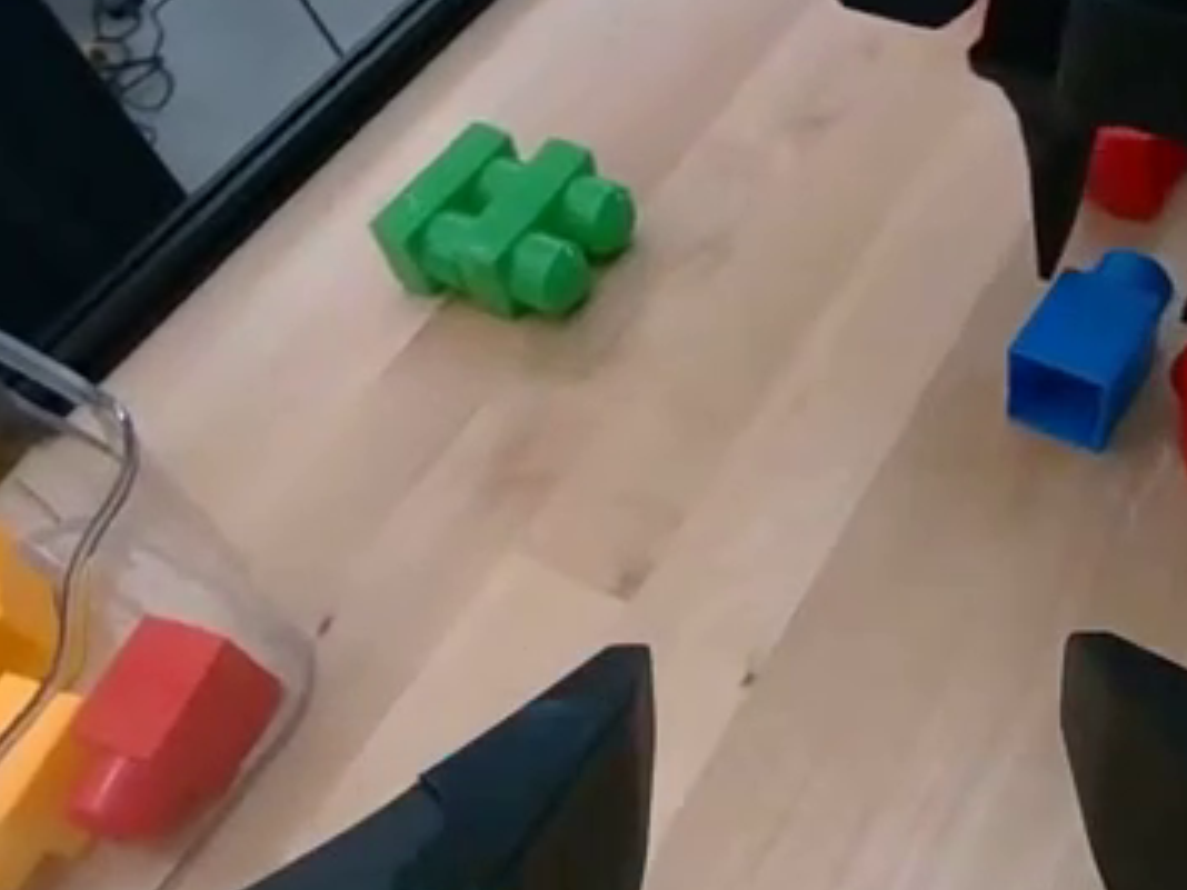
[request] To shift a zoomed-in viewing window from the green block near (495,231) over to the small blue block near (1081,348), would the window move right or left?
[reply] right
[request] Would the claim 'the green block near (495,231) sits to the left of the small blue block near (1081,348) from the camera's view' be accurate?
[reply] yes
